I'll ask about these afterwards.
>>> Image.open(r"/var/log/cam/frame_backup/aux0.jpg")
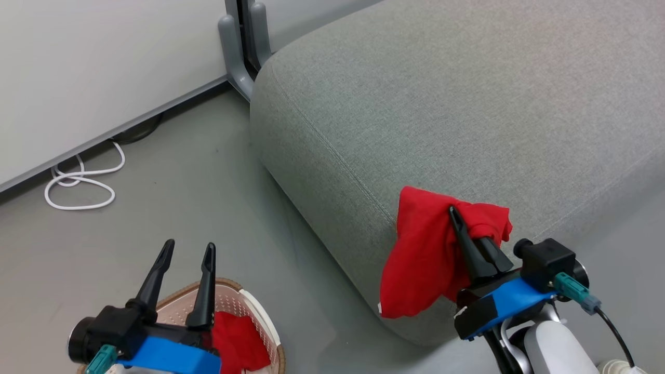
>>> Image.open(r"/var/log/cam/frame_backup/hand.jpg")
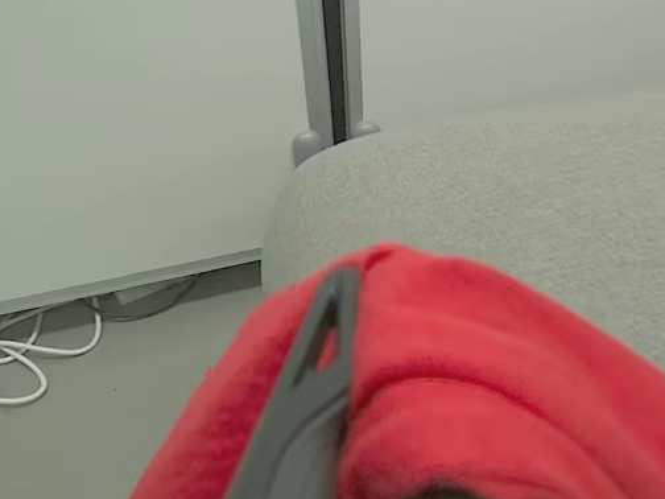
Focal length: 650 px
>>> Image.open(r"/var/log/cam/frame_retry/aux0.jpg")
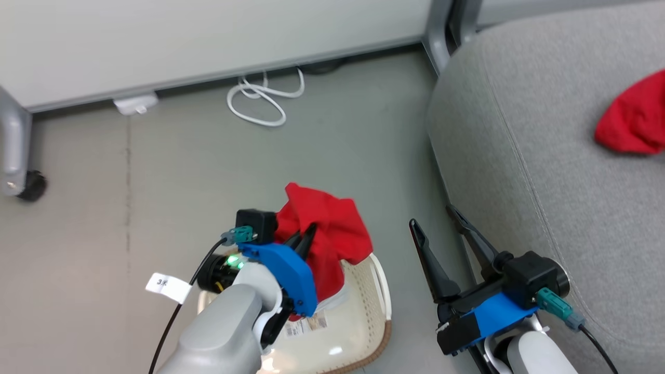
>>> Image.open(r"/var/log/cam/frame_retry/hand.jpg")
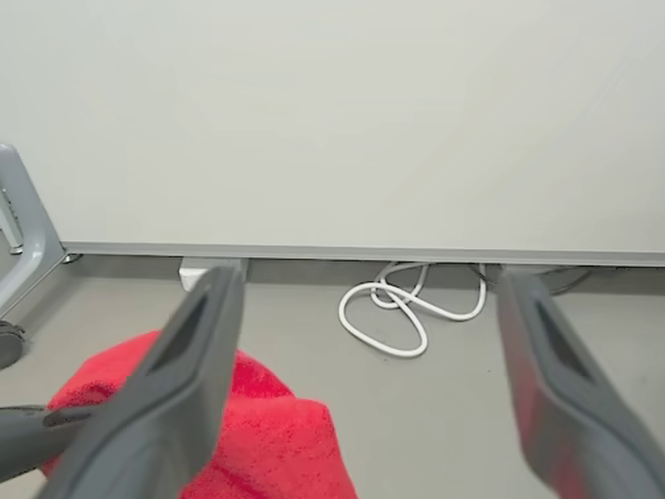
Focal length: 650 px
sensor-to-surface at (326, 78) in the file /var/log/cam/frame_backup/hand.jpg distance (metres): 0.802
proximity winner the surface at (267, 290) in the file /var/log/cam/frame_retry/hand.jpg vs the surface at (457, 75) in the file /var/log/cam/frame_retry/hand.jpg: surface at (457, 75) in the file /var/log/cam/frame_retry/hand.jpg
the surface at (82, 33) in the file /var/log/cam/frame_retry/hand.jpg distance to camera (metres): 0.752
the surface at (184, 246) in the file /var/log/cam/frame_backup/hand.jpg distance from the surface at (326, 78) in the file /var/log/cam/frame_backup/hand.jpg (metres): 0.291
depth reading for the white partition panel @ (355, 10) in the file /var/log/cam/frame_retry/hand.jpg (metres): 0.653
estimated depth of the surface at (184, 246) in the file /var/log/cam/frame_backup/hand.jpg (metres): 0.872
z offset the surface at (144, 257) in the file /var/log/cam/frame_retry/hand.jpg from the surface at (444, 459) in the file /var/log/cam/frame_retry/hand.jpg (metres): 0.403
